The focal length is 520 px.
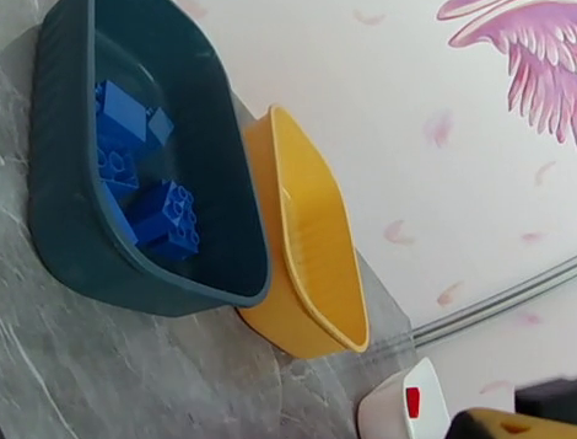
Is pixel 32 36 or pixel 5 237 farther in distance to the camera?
pixel 32 36

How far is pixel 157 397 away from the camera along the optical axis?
288mm

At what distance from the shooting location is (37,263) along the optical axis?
9.67 inches

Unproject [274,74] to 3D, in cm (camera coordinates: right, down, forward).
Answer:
(-1.5, -17.4, 60.7)

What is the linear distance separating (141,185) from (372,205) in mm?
478

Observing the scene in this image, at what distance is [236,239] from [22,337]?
0.172 m

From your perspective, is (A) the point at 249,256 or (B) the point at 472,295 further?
(B) the point at 472,295

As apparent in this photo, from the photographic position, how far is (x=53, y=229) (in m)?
0.231

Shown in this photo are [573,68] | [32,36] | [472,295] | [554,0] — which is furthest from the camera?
[472,295]

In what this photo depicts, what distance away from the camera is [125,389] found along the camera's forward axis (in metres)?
0.267

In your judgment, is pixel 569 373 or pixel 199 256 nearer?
pixel 199 256

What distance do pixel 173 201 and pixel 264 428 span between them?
19.4cm

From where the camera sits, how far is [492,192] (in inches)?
30.56

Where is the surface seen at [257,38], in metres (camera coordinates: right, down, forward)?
(-0.034, -0.208, 0.573)

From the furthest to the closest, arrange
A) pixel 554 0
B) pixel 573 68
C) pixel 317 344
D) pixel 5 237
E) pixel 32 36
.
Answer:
pixel 573 68, pixel 554 0, pixel 317 344, pixel 32 36, pixel 5 237

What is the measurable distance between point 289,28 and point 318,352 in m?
0.356

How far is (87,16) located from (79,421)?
0.713 ft

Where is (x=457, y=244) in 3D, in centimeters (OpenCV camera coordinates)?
(29.1, 4.4, 85.4)

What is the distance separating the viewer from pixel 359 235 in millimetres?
819

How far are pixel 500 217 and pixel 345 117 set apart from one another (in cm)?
34.9

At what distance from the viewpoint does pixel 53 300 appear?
24.6 centimetres

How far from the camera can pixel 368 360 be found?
67.1cm

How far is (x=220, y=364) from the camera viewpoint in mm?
363
